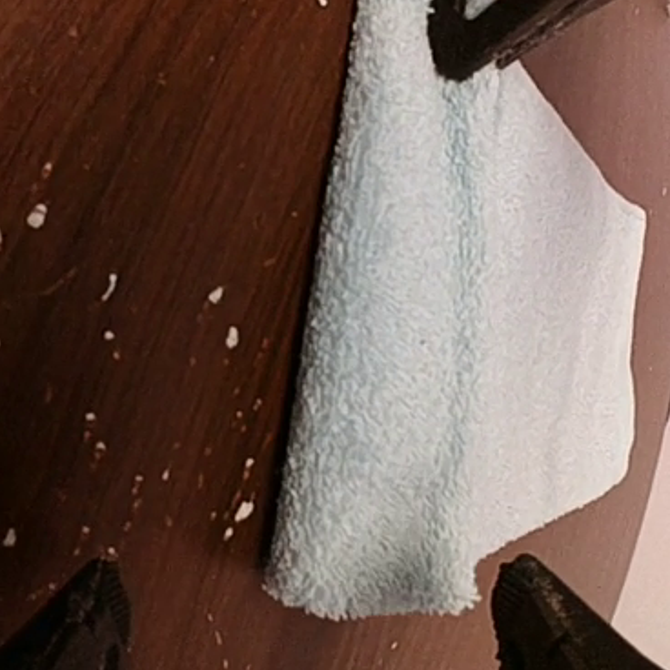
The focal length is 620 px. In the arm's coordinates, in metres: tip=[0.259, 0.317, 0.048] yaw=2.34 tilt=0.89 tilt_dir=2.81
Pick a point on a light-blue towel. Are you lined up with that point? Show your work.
Light-blue towel: at (532, 274)
Where the gripper would land, going straight down: (178, 524)
Offset right in the image ≈ 0.138 m
Offset up in the image ≈ 0.043 m
Image right, in the arm's axes = (cos(yaw), sin(yaw)) = (cos(2.34), sin(2.34)) = (-0.696, 0.718)
Image up, in the arm's axes = (-sin(yaw), cos(yaw)) = (-0.718, -0.696)
Move = offset right × image right + offset up × image up = 0.138 × (-0.696, 0.718) + 0.043 × (-0.718, -0.696) = (-0.127, 0.069) m
New position = tip + move = (0.259, 0.317) + (-0.127, 0.069) = (0.132, 0.386) m
Distance to move = √((-0.127)² + 0.069²) = 0.145 m
Lined up (within 0.02 m)? 0.145 ≥ 0.02, so no
